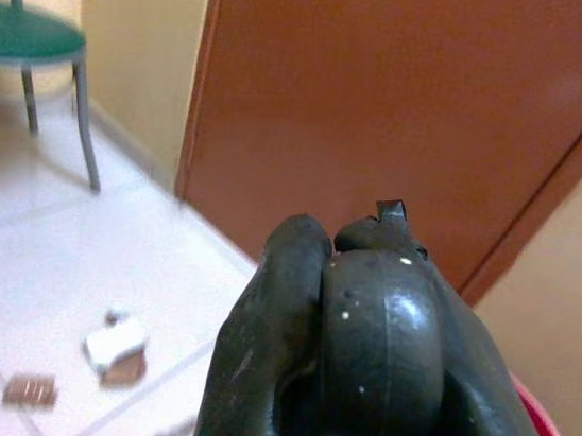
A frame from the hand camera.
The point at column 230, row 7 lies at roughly 95 centimetres from the camera.
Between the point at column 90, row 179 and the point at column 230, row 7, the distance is 61 centimetres.
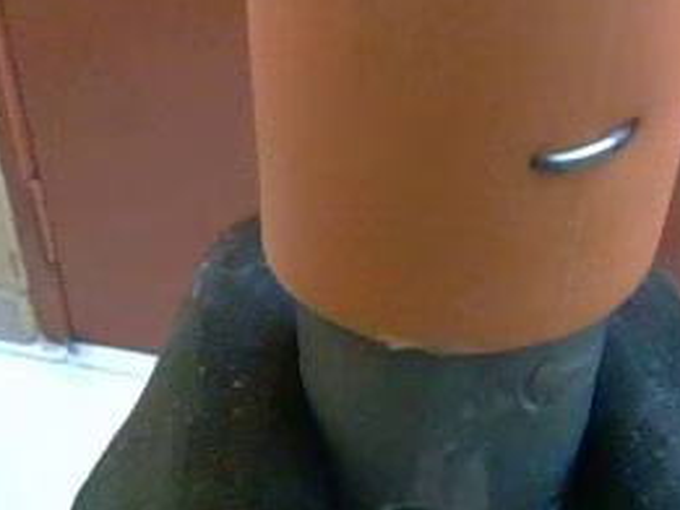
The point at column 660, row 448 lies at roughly 6 centimetres from the camera.
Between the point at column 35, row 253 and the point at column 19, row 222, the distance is 4 centimetres.
